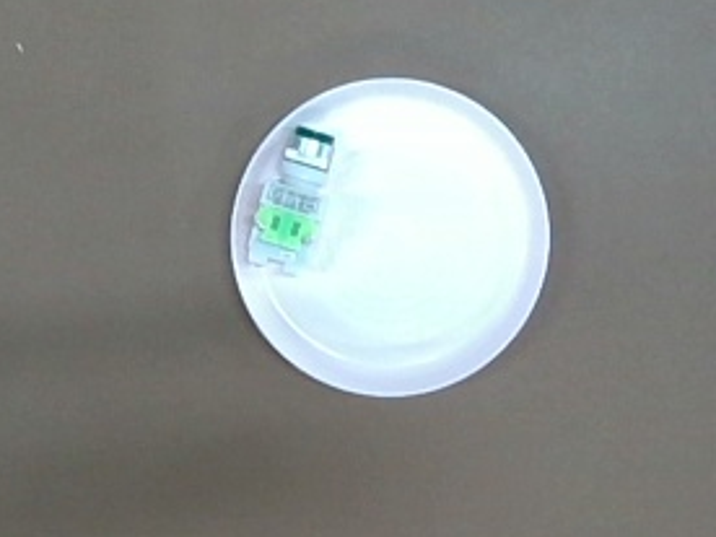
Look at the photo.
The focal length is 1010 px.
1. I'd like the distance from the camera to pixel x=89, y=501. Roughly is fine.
~619 millimetres
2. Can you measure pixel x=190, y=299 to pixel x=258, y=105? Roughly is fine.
~123 millimetres
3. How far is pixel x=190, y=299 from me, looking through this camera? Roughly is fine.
~607 millimetres
